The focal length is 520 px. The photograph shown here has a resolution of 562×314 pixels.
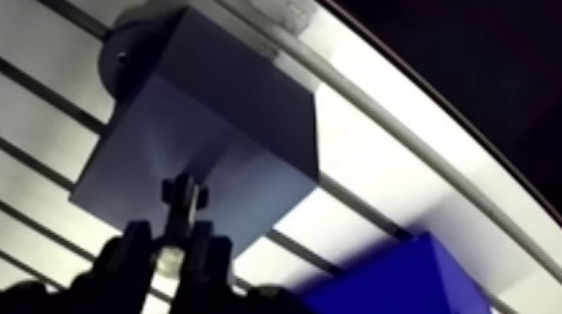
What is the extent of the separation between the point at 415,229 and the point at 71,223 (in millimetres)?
214

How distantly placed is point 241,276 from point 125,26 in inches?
7.05

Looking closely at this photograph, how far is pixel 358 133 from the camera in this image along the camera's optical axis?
0.264 meters

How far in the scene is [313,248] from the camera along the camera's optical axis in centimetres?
31.3

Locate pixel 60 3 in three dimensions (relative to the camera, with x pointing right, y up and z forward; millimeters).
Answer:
(-107, 77, 231)

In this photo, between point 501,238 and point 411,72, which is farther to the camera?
point 501,238

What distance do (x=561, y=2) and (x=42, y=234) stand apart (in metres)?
1.207

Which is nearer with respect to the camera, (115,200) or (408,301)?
(115,200)

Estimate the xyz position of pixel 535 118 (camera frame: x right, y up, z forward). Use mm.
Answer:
(691, 113, 1288)

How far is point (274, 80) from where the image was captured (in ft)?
0.754

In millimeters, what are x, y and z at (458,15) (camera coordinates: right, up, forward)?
(415, 334, 1136)

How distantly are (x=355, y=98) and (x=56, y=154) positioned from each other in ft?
0.554

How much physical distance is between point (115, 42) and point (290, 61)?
8.2cm

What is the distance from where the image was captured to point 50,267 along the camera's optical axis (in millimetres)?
337

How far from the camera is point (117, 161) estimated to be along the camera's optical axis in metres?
0.191

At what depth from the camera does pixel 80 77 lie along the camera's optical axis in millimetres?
248

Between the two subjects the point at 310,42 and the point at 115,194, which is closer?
the point at 115,194

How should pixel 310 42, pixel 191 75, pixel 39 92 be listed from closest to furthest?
pixel 191 75, pixel 310 42, pixel 39 92

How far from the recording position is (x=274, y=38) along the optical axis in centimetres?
23.9

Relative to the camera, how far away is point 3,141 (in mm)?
279

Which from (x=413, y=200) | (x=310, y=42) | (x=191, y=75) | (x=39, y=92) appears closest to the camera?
(x=191, y=75)

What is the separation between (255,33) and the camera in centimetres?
23.4

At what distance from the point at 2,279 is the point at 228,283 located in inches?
11.53
